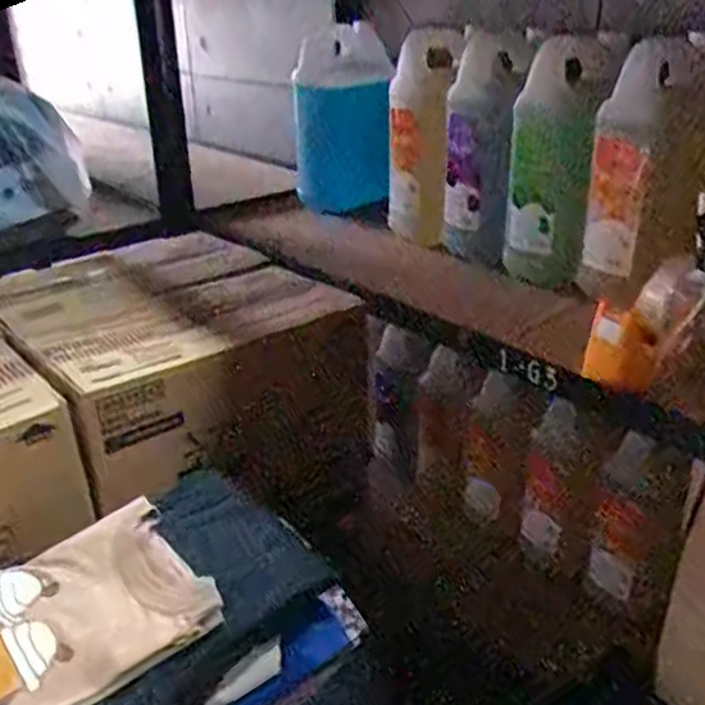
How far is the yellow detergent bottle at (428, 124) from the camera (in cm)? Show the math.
Opposite edges: (432, 26), (408, 241)
True span ≈ 34.5 cm
Span in pixels = √((432 - 408)² + (241 - 26)²) = 216 px
Focal length ≈ 750 px
Distance from the camera = focal length · true span / span in pixels = 750 · 34.5 / 216 = 119.8 cm
